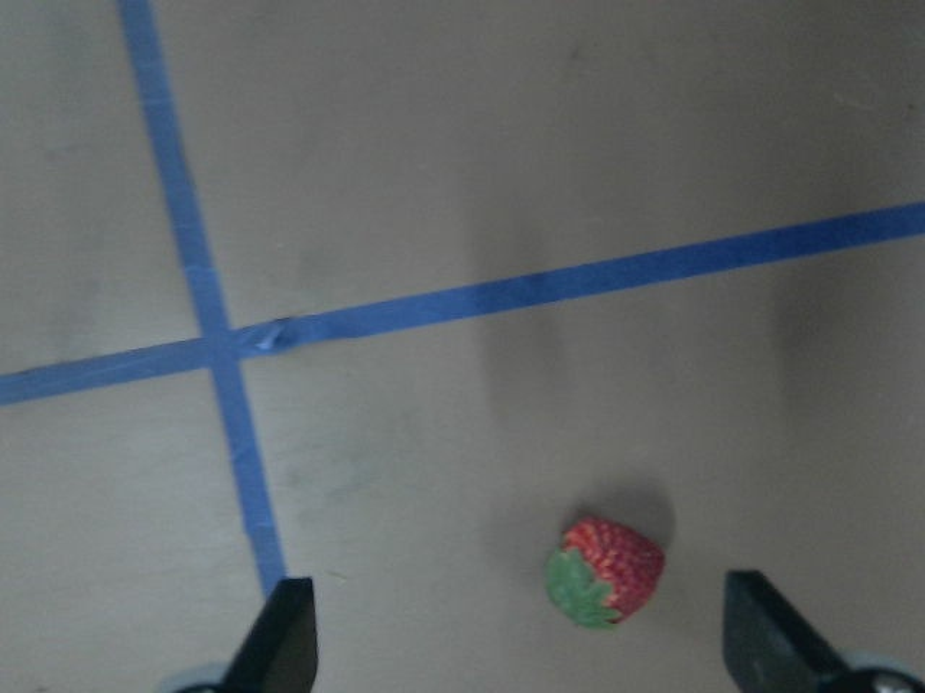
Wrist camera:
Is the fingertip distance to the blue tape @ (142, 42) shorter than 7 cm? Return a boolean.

false

